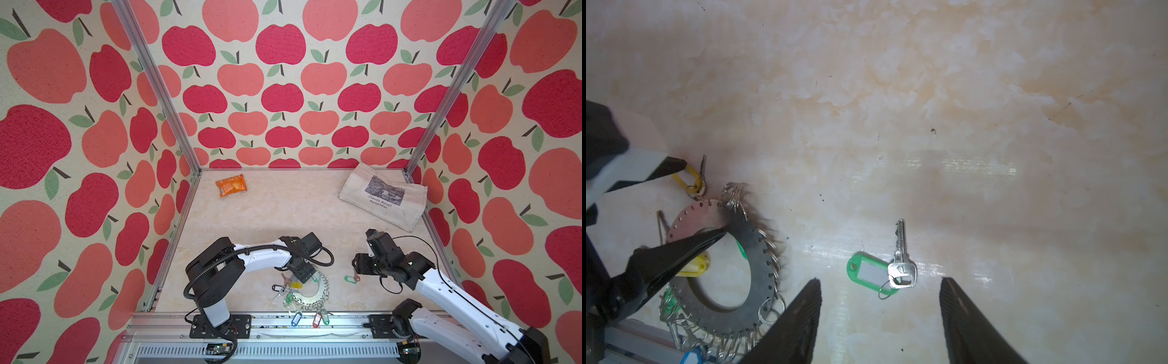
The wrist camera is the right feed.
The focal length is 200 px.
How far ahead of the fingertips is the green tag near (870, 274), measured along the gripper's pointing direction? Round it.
0.06 meters.
